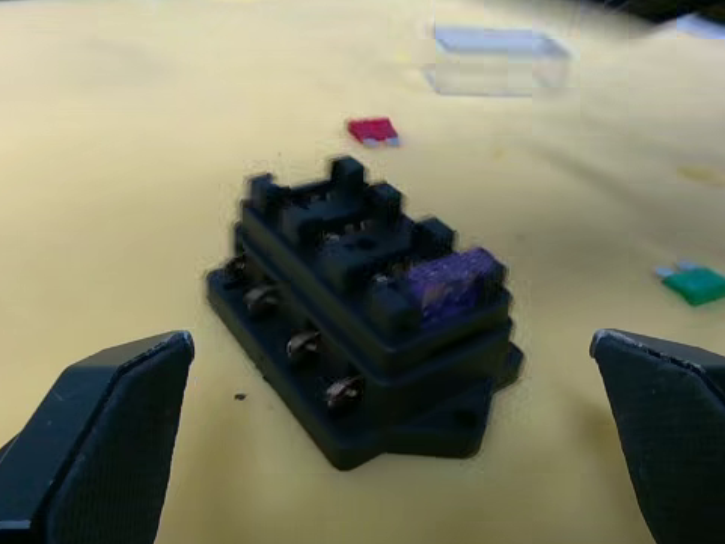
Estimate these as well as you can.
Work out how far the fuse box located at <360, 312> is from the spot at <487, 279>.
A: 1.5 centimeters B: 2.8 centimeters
B

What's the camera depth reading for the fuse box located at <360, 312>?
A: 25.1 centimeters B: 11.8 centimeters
B

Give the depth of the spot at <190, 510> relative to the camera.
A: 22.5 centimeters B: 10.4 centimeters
B

